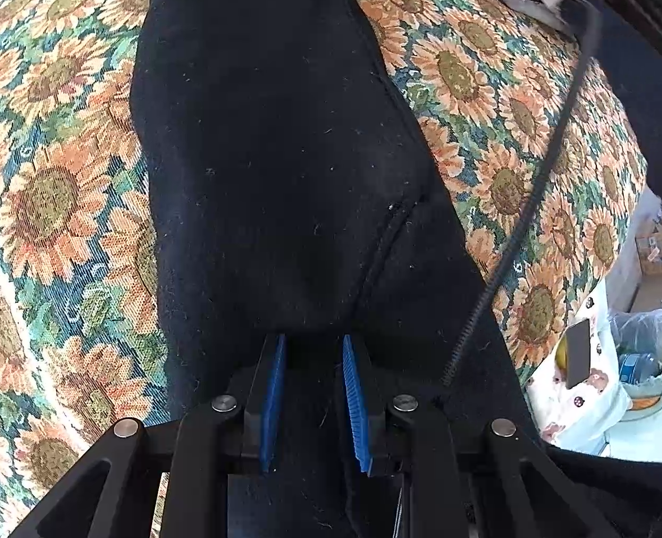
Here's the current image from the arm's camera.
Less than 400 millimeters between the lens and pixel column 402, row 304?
yes

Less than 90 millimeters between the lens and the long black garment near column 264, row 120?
no

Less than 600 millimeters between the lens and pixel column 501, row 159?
yes

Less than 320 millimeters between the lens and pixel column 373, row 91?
yes

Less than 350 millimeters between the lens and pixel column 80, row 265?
yes

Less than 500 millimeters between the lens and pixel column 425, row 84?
yes

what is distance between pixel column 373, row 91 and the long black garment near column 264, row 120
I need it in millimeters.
67 millimeters

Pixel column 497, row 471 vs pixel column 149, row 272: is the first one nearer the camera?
yes

